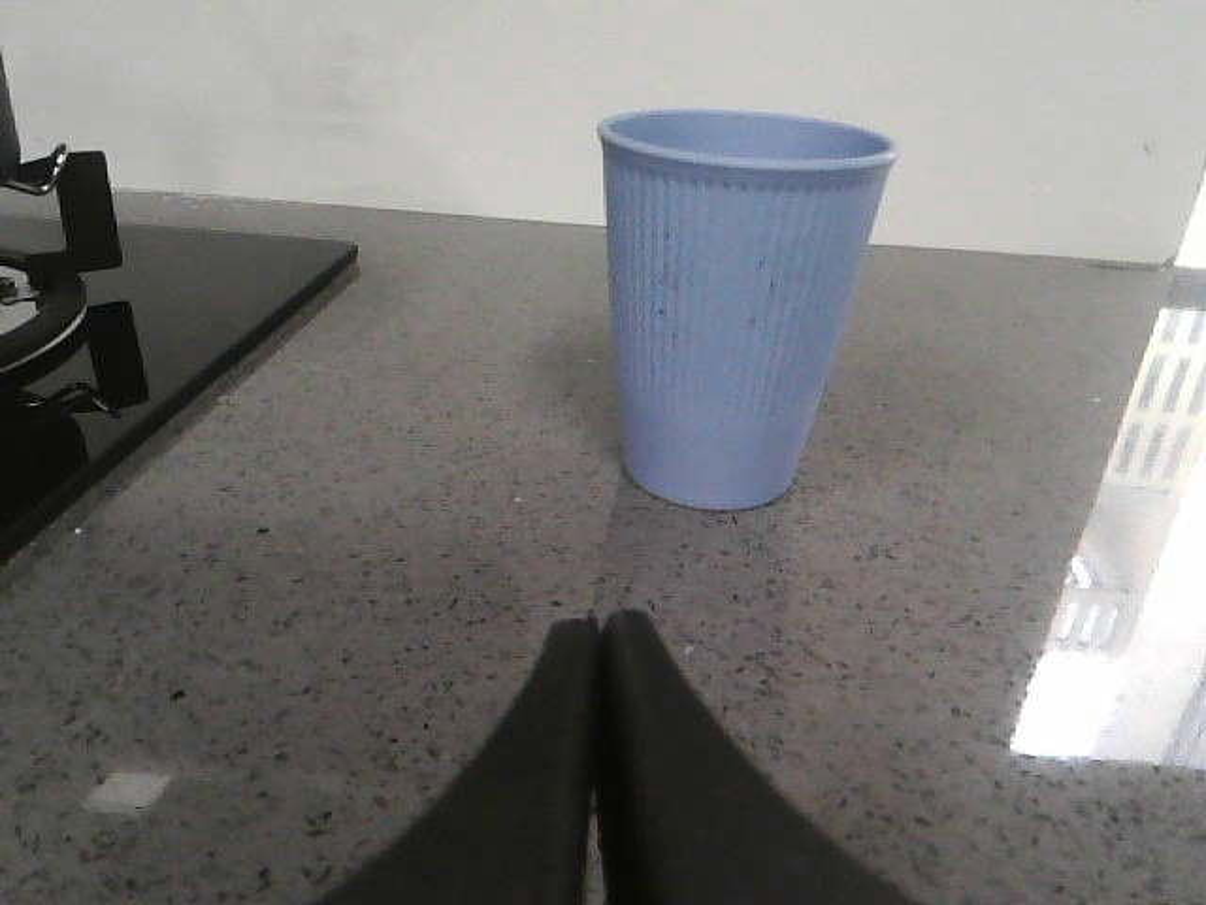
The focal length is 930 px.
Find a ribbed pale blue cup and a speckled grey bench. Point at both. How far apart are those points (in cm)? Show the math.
Ribbed pale blue cup: at (739, 304), depth ≈ 24.1 cm
Speckled grey bench: at (379, 568), depth ≈ 24.9 cm
Gap across the image ≈ 11.8 cm
Depth gap = 24.9 - 24.1 = 0.8 cm
Distance = √(gap across the image² + depth gap²) = √(11.8² + 0.8²) = 11.8 cm
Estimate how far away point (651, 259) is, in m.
0.24
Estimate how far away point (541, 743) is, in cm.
7.8
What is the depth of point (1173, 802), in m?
0.20
